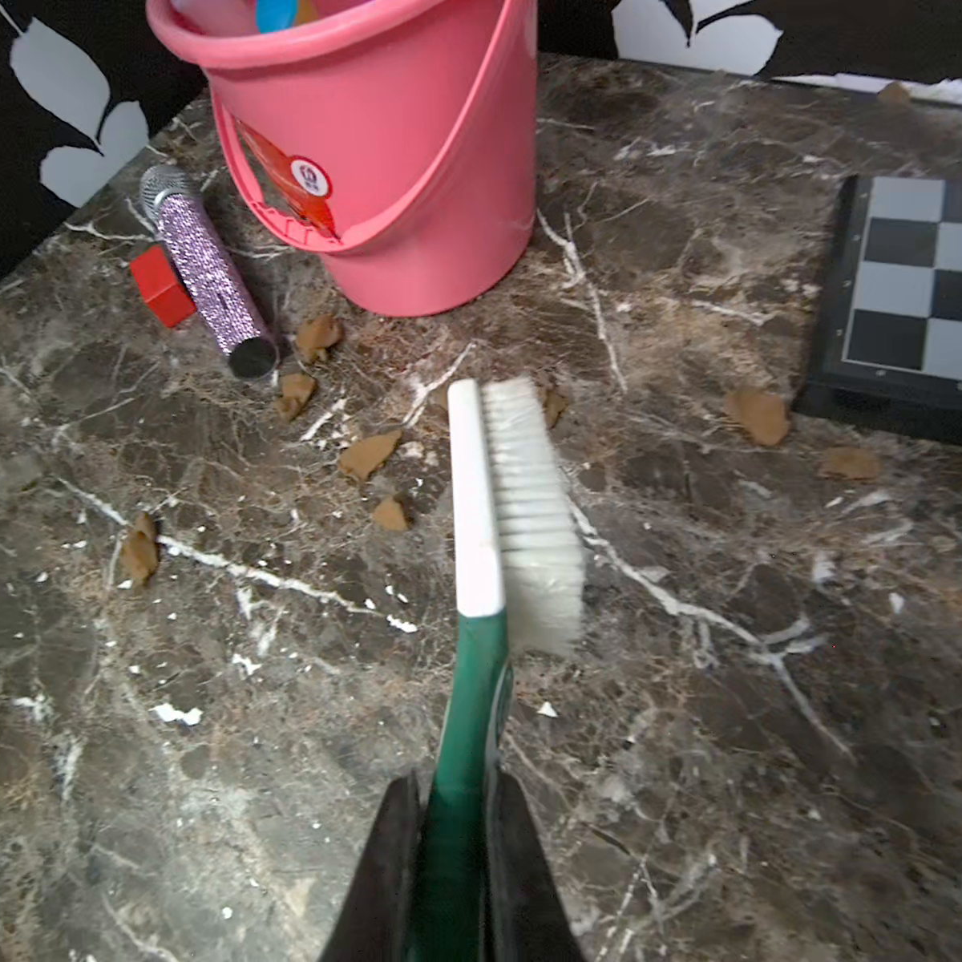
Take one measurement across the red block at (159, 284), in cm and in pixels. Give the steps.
True size ≈ 6.3 cm
Opposite edges: (142, 254), (180, 322)
Apparent size = √((180 - 142)² + (322 - 254)²) = 78 px
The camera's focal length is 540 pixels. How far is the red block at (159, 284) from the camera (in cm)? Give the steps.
Depth = focal length × true size / apparent size = 540 × 6.3 / 78 = 43.6 cm
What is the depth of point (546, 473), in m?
0.136
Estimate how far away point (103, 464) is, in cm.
39.6
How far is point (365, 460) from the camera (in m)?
0.339
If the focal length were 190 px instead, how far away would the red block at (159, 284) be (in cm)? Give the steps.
Depth = focal length × true size / apparent size = 190 × 6.3 / 78 = 15.3 cm
